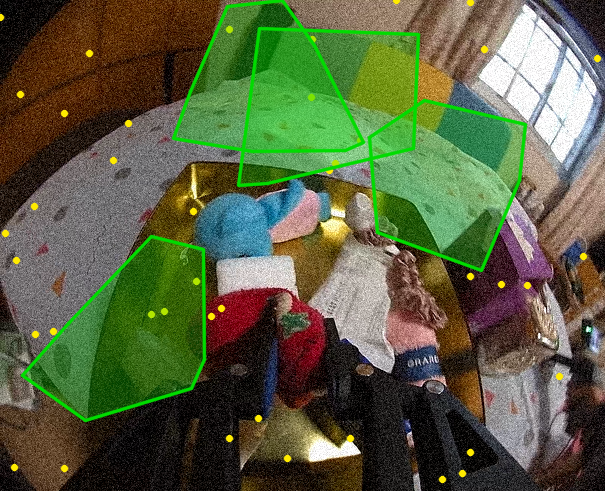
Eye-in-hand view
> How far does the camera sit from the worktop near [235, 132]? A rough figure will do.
~36 centimeters
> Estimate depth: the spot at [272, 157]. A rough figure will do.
~34 centimeters
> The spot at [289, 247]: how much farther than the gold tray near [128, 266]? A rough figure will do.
~10 centimeters
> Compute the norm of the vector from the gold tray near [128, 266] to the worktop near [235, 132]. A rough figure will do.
~33 centimeters
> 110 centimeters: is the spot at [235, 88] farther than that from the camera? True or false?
false
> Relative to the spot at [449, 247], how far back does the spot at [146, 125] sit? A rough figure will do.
~12 centimeters
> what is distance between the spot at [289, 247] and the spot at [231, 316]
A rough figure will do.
~13 centimeters
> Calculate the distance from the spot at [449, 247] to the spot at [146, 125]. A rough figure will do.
~62 centimeters
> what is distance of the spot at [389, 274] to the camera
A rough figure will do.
~19 centimeters
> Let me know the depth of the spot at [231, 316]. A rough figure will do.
~11 centimeters
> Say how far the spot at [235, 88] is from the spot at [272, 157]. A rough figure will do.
~58 centimeters
